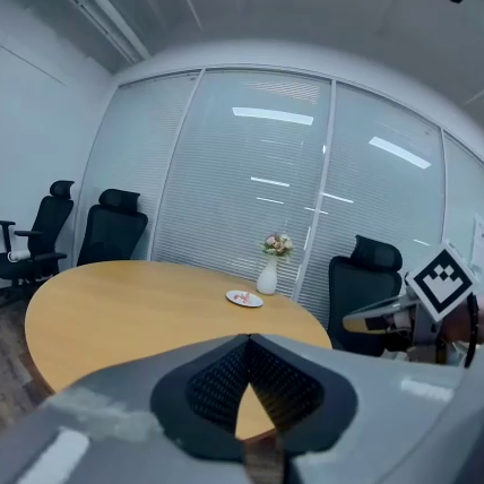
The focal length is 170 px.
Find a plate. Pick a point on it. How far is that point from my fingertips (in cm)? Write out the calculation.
Where the fingertips would meet: at (253, 323), depth ~ 11.0 cm
Plate: at (244, 300), depth ~ 67.6 cm
Forward = object depth - fingertip depth = 67.6 - 11.0 = 56.6 cm
Right of the fingertips ~ 0.6 cm
Down from the fingertips ~ 17.3 cm
Total distance = sqrt(forward**2 + right**2 + down**2) = sqrt(56.6**2 + 0.6**2 + 17.3**2) = 59.2 cm
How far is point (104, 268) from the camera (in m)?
0.623
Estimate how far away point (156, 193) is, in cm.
118.4
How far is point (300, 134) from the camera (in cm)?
100.8
